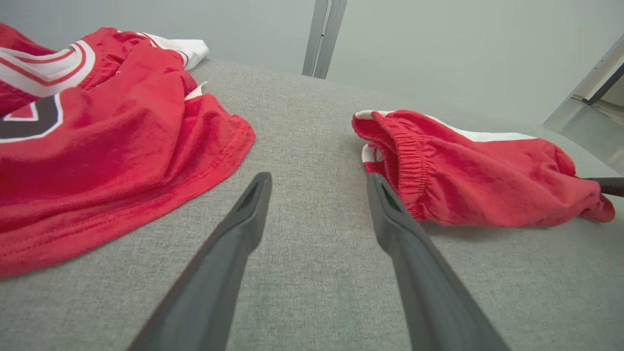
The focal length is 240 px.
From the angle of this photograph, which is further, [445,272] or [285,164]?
[285,164]

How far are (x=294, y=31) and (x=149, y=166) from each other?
0.609 m

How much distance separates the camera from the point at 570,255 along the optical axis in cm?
20.9

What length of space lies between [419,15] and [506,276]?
0.690 metres

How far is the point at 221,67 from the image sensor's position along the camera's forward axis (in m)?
0.339

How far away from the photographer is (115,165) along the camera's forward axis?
5.70 inches

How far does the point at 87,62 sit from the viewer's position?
229 mm

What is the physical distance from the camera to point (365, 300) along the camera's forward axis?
14.5cm

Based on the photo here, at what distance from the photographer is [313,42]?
656mm

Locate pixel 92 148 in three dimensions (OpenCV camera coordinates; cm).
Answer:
(-12.9, -1.1, 13.4)

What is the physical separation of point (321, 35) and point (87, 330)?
71.1cm

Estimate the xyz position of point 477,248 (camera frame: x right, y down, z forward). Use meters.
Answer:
(0.136, 0.066, 0.190)

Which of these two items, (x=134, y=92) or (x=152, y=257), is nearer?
(x=152, y=257)

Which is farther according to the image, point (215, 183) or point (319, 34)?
point (319, 34)

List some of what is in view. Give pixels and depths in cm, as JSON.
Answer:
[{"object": "metal post", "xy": [327, 39], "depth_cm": 65.4}, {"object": "jersey", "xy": [97, 146], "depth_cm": 13.6}, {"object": "garment", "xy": [477, 185], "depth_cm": 17.4}]

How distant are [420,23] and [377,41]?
124 millimetres

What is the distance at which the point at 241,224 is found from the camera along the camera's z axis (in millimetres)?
76

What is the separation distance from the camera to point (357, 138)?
0.861 ft
